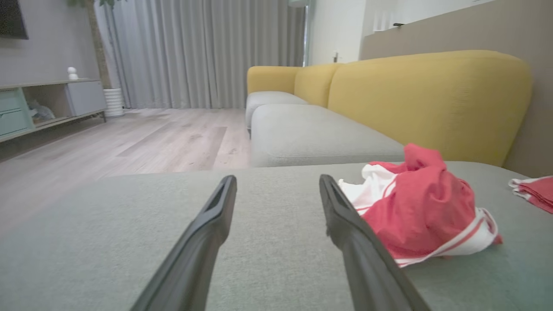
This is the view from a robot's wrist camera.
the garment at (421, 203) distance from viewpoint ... 21.4 centimetres
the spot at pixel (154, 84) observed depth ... 330.6 centimetres
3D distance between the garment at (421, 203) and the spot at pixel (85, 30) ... 383.0 centimetres
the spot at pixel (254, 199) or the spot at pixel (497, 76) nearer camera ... the spot at pixel (254, 199)
